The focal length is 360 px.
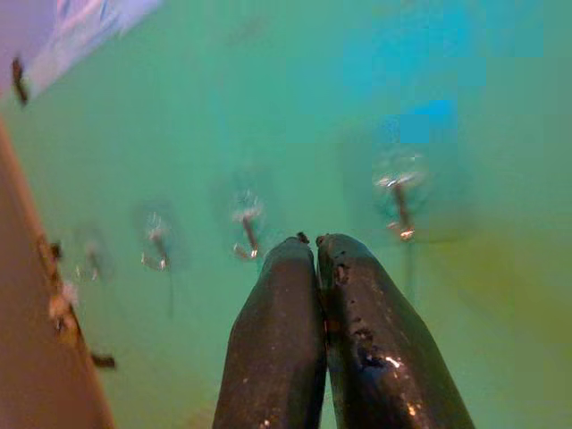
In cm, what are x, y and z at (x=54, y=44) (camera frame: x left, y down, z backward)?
(18.2, -13.0, -28.2)

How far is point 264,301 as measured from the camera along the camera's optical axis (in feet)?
0.221

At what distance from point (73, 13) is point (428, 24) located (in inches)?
9.85

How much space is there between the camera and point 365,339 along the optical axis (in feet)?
0.199

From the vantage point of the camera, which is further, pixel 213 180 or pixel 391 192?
pixel 213 180

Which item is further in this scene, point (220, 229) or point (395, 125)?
point (220, 229)

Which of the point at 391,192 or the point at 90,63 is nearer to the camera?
the point at 391,192

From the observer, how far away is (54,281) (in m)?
0.390

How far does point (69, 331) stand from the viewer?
405 mm

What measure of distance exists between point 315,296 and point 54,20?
1.038 ft

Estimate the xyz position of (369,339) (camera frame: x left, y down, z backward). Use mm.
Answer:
(-14, 22, -60)

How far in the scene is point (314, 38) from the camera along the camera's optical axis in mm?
174

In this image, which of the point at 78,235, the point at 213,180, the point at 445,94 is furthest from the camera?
the point at 78,235

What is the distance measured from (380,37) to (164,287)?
0.729 feet

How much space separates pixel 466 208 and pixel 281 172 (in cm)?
9.2

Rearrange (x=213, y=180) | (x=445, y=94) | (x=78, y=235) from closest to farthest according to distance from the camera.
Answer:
(x=445, y=94), (x=213, y=180), (x=78, y=235)

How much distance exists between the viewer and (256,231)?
21.3 cm

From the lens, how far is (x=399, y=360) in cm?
5.8

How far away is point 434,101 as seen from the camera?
147 millimetres

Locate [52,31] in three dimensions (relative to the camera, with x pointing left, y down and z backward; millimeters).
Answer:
(181, -138, -280)

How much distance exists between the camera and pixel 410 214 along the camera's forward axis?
0.526ft

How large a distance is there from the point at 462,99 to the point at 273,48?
0.097 meters
